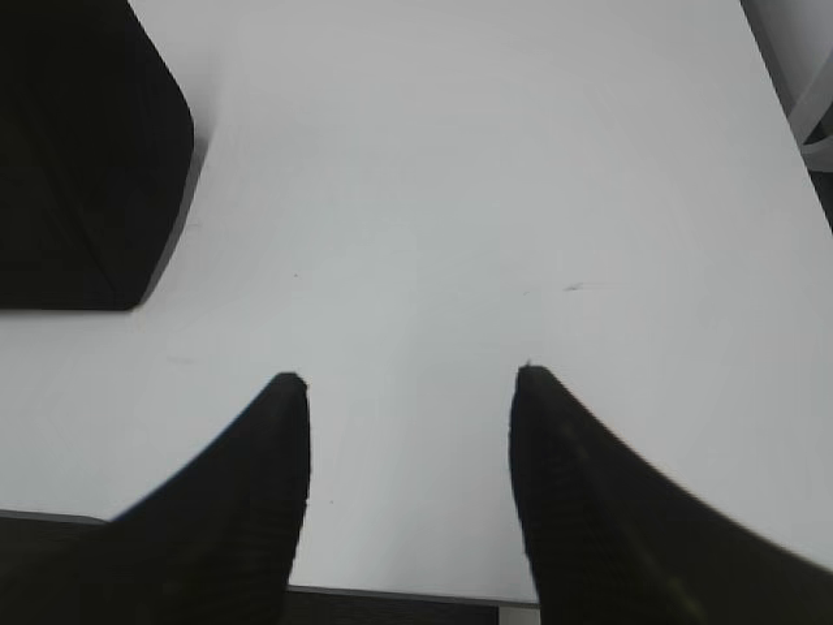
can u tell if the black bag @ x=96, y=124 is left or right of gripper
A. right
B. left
B
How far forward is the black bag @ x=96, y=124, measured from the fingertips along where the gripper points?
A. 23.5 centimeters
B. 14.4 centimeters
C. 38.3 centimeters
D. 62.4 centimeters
A
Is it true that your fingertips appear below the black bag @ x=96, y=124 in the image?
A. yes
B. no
A
